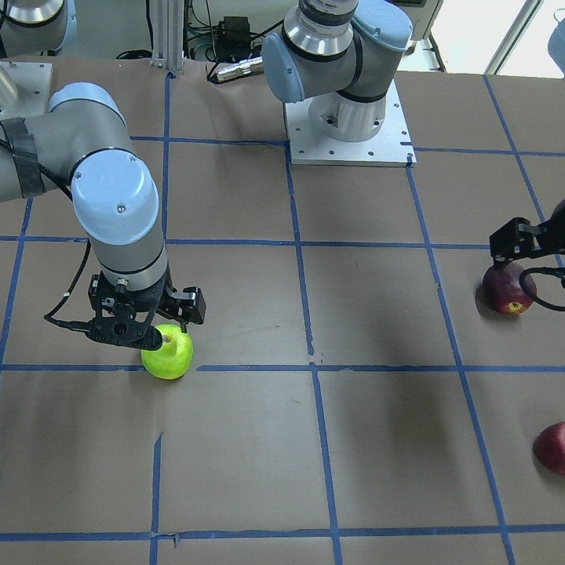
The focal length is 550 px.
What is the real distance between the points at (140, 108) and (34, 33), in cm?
26.4
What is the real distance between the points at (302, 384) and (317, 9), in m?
0.567
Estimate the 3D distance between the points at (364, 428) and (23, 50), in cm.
86.0
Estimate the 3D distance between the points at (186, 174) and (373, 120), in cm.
38.6
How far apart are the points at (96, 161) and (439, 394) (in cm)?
64.8
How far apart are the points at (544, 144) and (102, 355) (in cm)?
100.0
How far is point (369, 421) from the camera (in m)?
0.828
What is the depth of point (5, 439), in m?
0.792
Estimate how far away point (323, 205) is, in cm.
103.3
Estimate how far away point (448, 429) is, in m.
0.829
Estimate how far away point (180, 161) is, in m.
1.070
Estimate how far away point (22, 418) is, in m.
0.803
